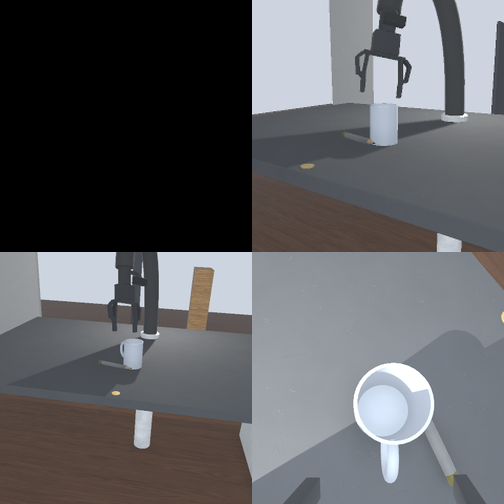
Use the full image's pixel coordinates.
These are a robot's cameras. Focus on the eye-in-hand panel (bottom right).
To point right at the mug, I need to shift 0.001 m right and 0.025 m up.
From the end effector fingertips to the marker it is 0.124 m.
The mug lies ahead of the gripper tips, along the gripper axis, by 0.123 m.
